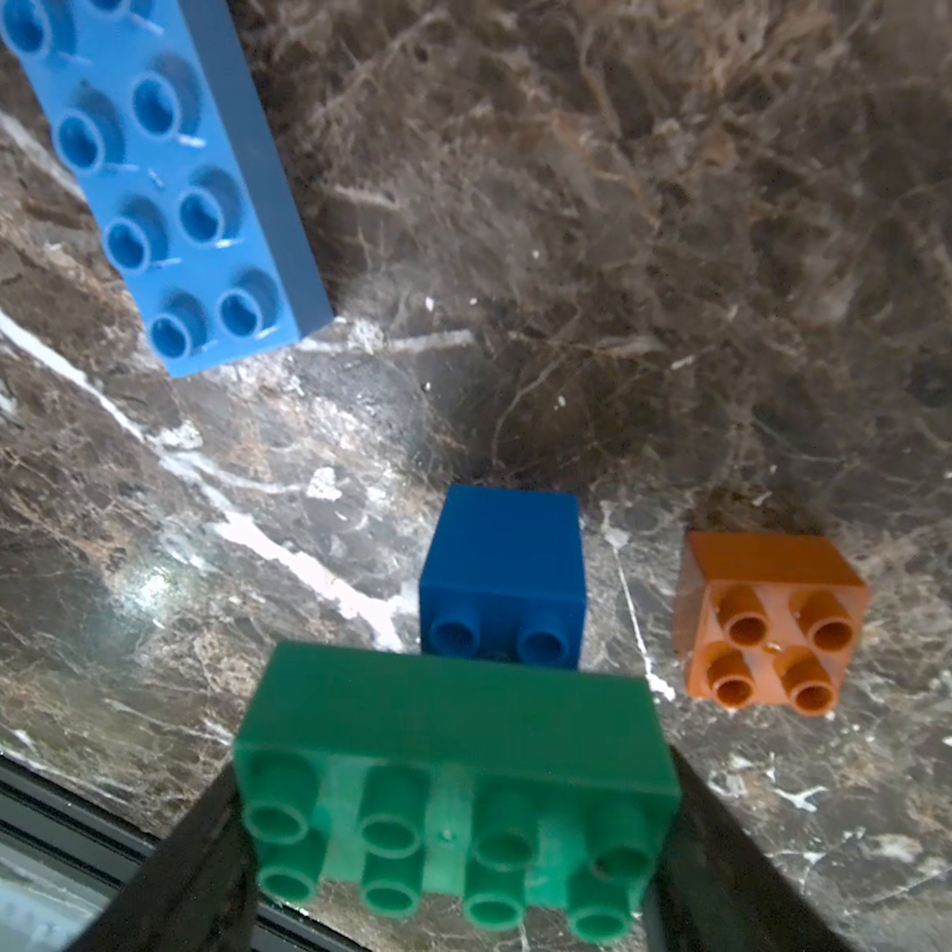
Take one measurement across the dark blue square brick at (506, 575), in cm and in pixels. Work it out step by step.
Actual span ≈ 3.1 cm
Edges: (423, 569), (585, 582)
Span in the image = √((585 − 423)² + (582 − 569)²) = 163 px
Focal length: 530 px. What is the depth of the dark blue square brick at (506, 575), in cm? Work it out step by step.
Distance = focal length × actual span ÷ span in the image = 530 × 3.1 ÷ 163 = 10.1 cm
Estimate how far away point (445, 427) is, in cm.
12.8
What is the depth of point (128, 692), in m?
0.19
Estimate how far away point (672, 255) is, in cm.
10.6
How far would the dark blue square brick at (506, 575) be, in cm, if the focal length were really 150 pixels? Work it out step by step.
Distance = focal length × actual span ÷ span in the image = 150 × 3.1 ÷ 163 = 2.9 cm
